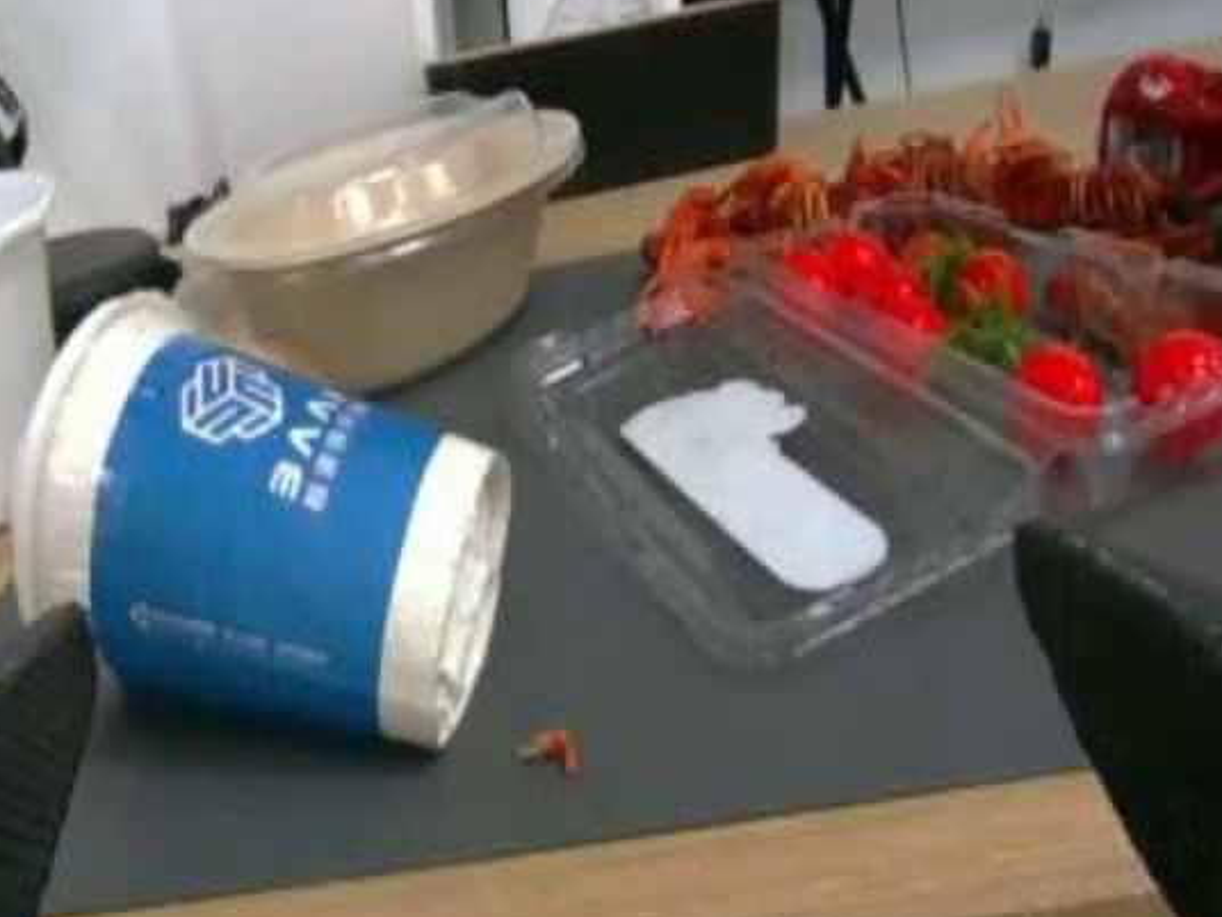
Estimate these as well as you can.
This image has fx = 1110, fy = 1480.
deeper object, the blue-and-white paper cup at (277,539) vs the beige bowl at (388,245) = the beige bowl
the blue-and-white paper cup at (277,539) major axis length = 13.0 cm
